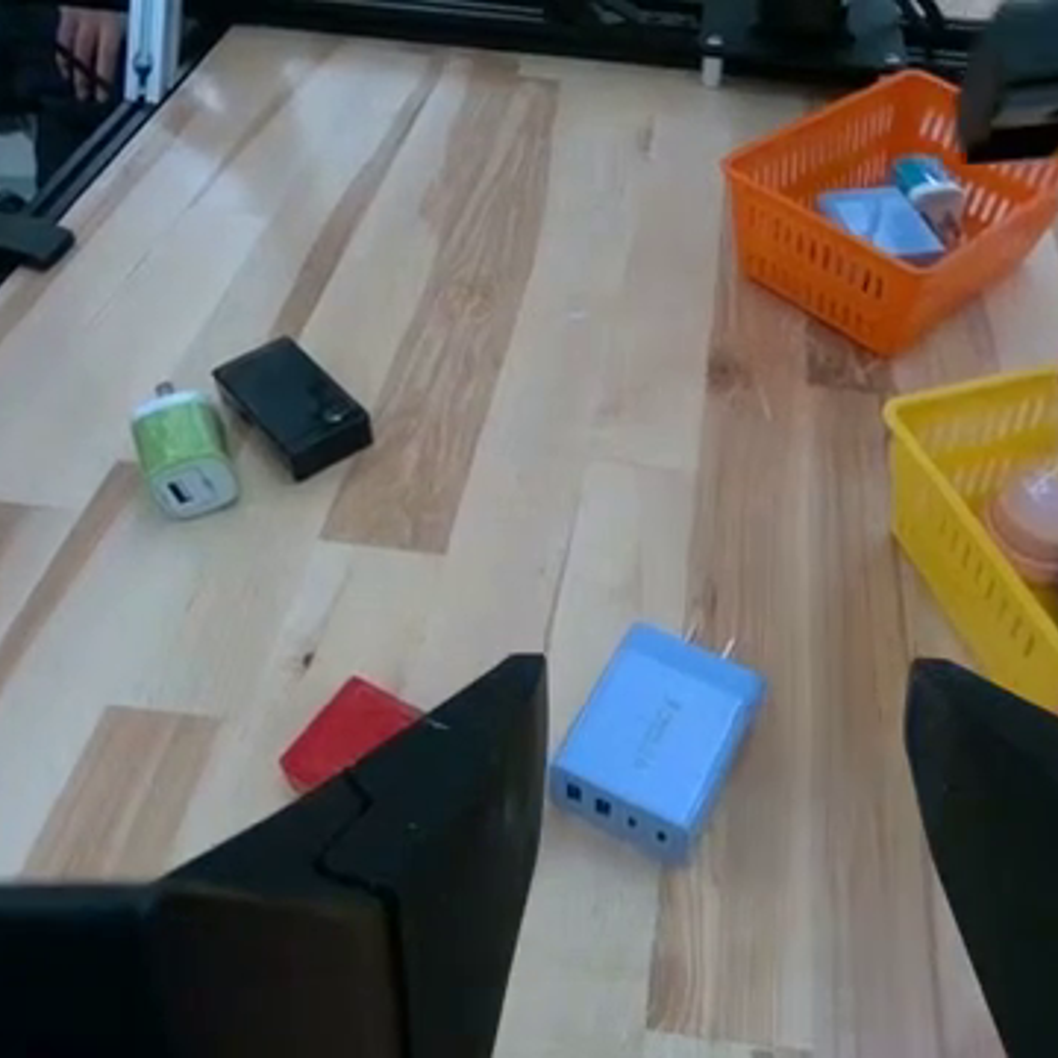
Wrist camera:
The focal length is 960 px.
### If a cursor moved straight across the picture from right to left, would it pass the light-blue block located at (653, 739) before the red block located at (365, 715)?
Yes

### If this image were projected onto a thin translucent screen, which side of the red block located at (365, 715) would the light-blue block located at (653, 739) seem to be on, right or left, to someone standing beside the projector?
Right

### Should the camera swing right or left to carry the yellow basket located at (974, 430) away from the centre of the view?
Left

